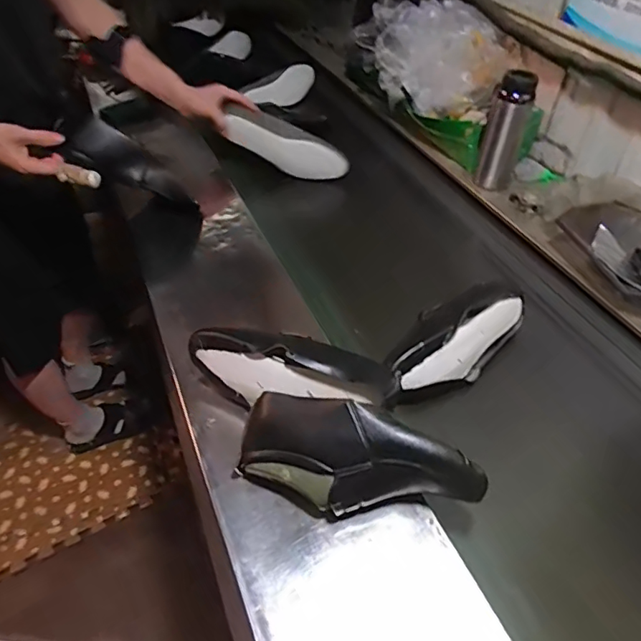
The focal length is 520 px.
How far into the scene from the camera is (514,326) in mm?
820

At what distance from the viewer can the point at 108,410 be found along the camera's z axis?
4.951 ft

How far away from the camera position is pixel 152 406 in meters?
1.558

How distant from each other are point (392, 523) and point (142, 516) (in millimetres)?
1021

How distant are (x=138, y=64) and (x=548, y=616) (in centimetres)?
120.2

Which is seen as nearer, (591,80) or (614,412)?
(614,412)

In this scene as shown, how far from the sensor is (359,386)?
604 mm

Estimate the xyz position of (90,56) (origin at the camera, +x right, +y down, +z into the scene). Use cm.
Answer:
(-68.3, -78.5, 153.3)

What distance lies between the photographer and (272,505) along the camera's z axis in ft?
1.914

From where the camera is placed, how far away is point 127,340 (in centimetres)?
184.7

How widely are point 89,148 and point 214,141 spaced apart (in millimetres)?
367

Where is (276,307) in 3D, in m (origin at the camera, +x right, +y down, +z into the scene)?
(-0.089, -0.025, 1.037)

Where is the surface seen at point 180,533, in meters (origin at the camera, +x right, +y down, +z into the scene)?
(-0.365, 0.556, 1.344)

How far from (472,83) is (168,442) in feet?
4.169

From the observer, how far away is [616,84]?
0.989 metres

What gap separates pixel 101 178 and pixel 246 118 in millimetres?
388

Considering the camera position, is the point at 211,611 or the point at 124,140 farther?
the point at 211,611

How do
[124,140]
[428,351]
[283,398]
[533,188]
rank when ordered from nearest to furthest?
[283,398]
[428,351]
[124,140]
[533,188]

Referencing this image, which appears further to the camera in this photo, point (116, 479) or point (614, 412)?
point (116, 479)

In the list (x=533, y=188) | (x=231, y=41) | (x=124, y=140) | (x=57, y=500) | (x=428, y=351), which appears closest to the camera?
(x=428, y=351)

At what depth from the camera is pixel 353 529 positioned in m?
0.563

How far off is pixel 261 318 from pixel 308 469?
0.527 meters

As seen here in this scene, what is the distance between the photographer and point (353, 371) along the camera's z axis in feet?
2.043
